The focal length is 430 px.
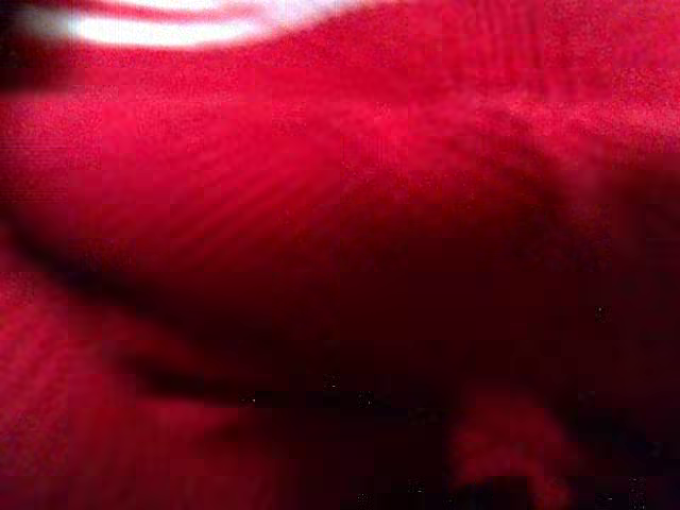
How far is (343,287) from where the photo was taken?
7.7 cm

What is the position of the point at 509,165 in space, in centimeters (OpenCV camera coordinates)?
(2.8, -1.4, 7.0)

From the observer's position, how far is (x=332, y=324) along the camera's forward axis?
0.07 m

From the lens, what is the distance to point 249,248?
2.72 inches

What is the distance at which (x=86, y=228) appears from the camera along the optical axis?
0.255 feet

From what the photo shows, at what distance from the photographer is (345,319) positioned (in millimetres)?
74

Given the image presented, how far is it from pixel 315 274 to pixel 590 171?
0.152ft

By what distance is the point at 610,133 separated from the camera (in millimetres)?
65

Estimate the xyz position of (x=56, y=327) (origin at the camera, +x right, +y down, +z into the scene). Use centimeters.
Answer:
(-3.7, 1.0, 5.6)

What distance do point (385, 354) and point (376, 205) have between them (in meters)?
0.03

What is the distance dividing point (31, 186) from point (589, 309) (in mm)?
89

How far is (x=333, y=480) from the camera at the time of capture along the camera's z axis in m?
0.07

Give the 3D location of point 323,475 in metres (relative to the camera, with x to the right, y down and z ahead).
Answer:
(-0.002, 0.035, 0.065)

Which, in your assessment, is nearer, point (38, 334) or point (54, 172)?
point (38, 334)

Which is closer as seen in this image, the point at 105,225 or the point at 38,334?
the point at 38,334

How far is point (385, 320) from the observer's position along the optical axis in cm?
7.3

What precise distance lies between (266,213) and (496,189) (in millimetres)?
36

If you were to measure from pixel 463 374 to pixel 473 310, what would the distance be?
1.2cm

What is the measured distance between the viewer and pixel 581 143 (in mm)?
68

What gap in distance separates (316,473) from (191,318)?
31mm
